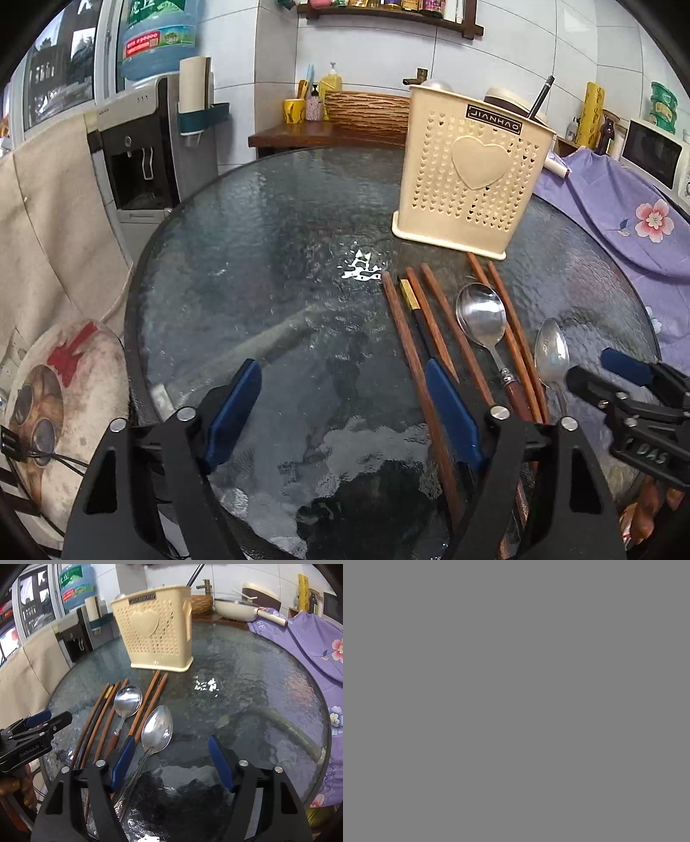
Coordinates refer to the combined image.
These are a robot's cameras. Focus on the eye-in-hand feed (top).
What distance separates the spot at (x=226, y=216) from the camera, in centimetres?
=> Approximately 29 centimetres.
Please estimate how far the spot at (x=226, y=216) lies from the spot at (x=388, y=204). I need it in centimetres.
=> The distance is about 21 centimetres.
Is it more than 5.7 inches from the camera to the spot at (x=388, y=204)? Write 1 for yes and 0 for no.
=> 1
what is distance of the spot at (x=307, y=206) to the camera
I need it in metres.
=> The depth is 0.31 metres.
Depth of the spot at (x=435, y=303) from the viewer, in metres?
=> It's 0.20 metres away.
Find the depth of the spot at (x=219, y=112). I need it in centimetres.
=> I'd estimate 59 centimetres.
